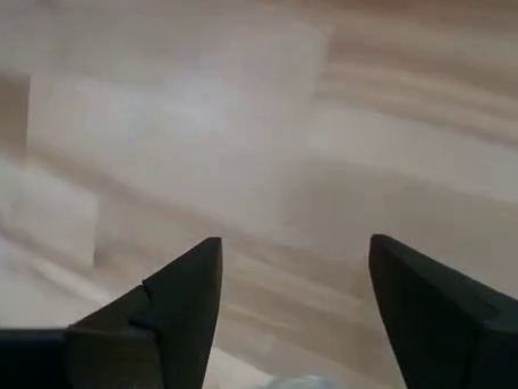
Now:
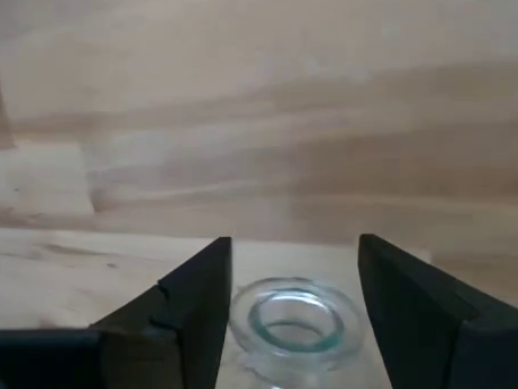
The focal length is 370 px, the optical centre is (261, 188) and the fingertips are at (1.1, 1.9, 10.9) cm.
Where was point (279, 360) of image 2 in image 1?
out of view
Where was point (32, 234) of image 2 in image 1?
[15, 248]
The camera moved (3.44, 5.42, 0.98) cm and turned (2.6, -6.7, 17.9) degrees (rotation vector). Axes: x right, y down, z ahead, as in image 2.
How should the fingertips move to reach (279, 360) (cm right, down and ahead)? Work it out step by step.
In image 1: out of view, so can't triangulate
Estimated depth: about 14.5 cm
Right of the camera = (x - centre x) * depth / focal length = (279 - 261) * 14.5 / 370 = 0.7 cm
Down from the camera = (y - centre y) * depth / focal length = (360 - 188) * 14.5 / 370 = 6.7 cm
Offset = (right, down, depth) - fingertips = (0.7, 6.7, 14.5) - (1.1, 1.9, 10.9) = (-0.4, 4.8, 3.6) cm
Would closing now pinch that exact spot? no
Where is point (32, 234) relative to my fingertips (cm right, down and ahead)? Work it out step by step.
In image 1: (15, 248)
Lens distortion: small
With the camera's turn undone = (15, 248) rotated by (-2.6, 6.7, -17.9) degrees = (100, 324)
Shift in y = 324 - 234 = 90 px
Pixels from centre = 324 - 188 = 136 px
Depth = (focal length * move down - pixels from centre * move ahead) / shift = (370 * 5.42 - 136 * 0.98) / 90 = (2005.4 - 133.28) / 90 = 1872.12 / 90 = 20.8 cm
Right of the camera: about -13.0 cm
Down from the camera: about 2.6 cm
Offset = (right, down, depth) - fingertips = (-13.0, 2.6, 20.8) - (1.1, 1.9, 10.9) = (-14.1, 0.7, 9.9) cm
Would closing now pinch that exact spot? no
